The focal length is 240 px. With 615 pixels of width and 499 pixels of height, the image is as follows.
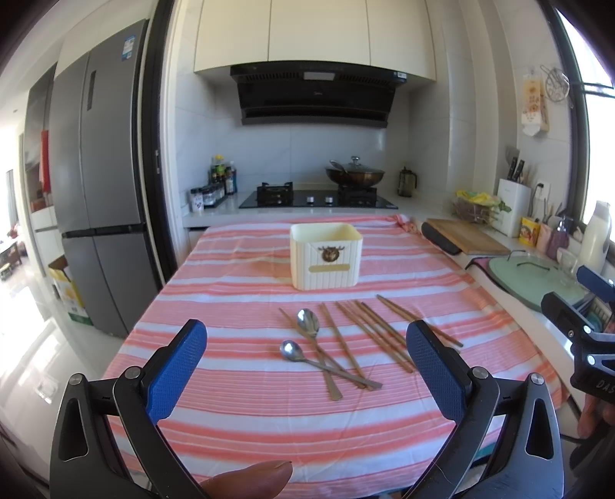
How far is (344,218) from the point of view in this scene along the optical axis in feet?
3.11

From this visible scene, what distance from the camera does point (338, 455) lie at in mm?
208

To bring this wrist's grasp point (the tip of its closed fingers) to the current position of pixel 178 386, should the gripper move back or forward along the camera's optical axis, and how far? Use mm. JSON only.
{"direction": "back", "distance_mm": 56}

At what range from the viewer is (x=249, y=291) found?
0.55m

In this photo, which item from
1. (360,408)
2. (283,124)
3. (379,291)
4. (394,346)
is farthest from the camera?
(283,124)

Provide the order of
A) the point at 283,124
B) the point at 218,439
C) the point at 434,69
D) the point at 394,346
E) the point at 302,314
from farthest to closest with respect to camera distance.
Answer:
the point at 283,124
the point at 434,69
the point at 302,314
the point at 394,346
the point at 218,439

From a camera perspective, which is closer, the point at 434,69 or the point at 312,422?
the point at 312,422

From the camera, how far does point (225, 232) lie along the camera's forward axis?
908mm

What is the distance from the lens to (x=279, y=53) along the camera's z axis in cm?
82.8

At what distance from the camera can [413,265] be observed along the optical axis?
0.66 m

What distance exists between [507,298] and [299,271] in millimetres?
523

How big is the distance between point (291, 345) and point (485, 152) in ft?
4.05

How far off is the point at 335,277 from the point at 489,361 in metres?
0.40

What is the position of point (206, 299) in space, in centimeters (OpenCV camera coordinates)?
(-22.9, 10.6, 51.2)

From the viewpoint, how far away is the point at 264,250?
29.81 inches

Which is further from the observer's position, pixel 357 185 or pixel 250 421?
pixel 357 185

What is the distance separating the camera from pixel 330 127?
4.397ft

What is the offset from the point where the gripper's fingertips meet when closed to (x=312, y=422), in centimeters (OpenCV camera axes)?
(1.0, 19.0, 12.9)

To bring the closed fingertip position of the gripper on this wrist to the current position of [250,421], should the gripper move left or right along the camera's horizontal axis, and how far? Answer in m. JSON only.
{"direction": "left", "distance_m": 0.074}

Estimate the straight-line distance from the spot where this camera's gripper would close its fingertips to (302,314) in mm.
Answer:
327

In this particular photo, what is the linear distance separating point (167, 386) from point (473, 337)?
20.57 inches

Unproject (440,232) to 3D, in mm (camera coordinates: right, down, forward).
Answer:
(489, -78, 756)

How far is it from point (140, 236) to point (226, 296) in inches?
28.32

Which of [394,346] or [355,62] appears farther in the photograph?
[355,62]

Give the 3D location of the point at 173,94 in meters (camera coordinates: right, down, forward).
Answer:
(-0.545, -0.662, 0.701)

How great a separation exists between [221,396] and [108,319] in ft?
4.82

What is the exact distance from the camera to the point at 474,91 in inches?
30.87
